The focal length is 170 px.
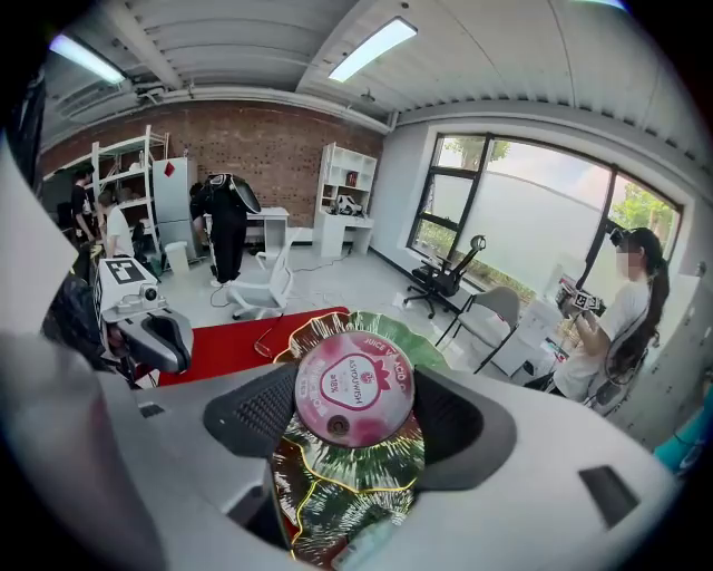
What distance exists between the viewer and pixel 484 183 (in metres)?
1.866

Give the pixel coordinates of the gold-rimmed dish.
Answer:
(340, 490)

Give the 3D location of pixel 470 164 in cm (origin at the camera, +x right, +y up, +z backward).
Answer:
(177.3, 181.7, -195.7)

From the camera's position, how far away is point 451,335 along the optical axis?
181.1cm

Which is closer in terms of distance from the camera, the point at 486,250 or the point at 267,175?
the point at 486,250

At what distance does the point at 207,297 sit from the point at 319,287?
1372 millimetres

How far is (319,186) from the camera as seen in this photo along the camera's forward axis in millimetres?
2835

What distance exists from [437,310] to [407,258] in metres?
1.143

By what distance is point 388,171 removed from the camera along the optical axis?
2.997 metres

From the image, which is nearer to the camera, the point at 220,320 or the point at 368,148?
the point at 220,320

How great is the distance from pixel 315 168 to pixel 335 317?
11.147 ft

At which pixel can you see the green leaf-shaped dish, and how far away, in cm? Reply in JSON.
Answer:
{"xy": [383, 330], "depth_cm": 19.7}

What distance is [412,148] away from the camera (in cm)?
242.5

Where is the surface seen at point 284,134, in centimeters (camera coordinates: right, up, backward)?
(-117.5, 250.0, -216.0)

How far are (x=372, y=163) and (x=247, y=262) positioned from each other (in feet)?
9.528

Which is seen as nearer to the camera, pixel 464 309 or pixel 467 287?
pixel 464 309

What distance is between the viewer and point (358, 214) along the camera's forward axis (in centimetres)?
310.0

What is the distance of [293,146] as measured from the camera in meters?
2.338

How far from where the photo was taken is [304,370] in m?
0.087

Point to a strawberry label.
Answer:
(353, 387)
